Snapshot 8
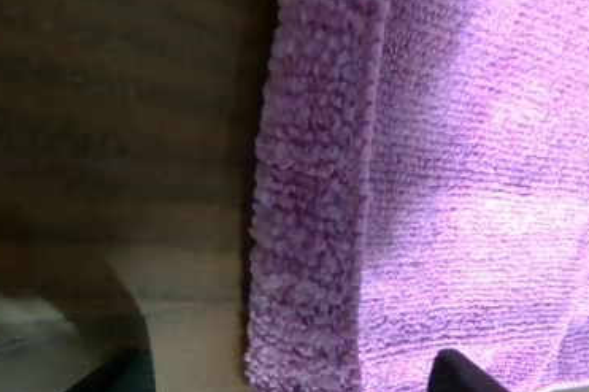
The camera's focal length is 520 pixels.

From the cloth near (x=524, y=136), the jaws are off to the left as seen in the photo.
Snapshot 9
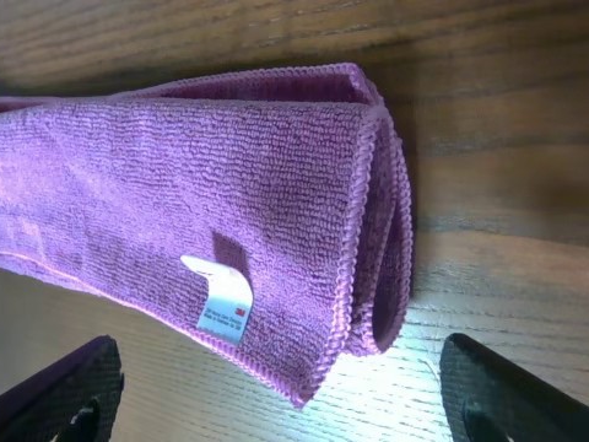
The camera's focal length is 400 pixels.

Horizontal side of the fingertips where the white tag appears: left
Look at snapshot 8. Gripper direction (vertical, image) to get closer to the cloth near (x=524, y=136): up.
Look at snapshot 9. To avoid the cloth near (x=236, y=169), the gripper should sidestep right.
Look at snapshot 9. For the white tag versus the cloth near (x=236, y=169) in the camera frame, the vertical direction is down.
